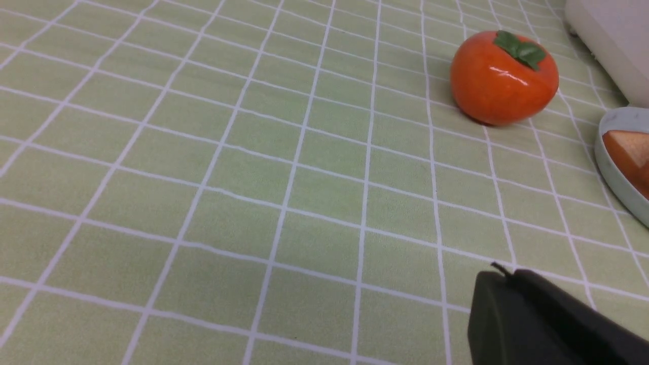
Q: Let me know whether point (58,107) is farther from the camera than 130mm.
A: yes
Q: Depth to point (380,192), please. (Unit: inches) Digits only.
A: 12
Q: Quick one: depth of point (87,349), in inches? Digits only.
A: 8
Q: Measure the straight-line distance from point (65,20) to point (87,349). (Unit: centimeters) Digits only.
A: 27
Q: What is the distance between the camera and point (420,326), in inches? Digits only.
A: 9
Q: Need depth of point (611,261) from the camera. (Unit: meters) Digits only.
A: 0.31
